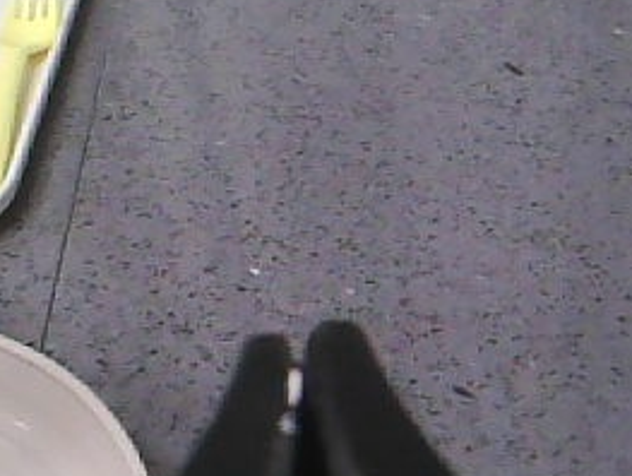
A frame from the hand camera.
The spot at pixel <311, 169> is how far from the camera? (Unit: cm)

43.0 centimeters

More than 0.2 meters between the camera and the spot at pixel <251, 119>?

yes

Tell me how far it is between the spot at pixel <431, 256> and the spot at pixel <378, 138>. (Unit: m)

0.069 meters

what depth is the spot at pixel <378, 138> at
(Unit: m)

0.445 meters

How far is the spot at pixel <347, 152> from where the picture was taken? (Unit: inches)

17.2 inches

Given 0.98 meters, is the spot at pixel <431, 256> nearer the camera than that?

yes

